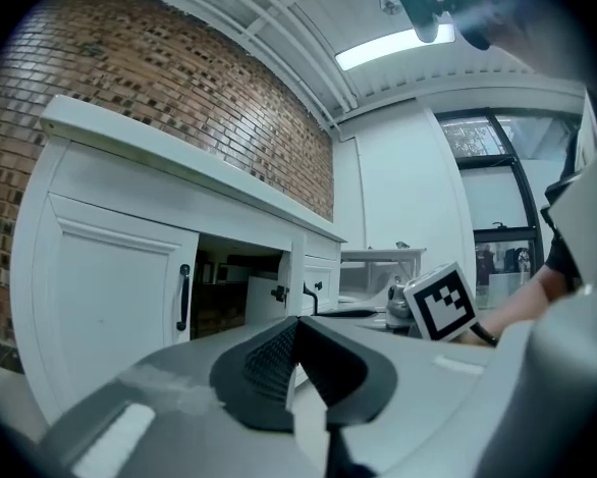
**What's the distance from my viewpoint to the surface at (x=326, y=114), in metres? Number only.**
1.654

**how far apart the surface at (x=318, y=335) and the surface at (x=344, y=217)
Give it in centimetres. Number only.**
166.3

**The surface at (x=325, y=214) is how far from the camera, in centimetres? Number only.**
165.3

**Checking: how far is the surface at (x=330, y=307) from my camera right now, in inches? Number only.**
26.8

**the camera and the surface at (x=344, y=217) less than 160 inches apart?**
yes

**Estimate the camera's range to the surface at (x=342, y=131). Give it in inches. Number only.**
74.6

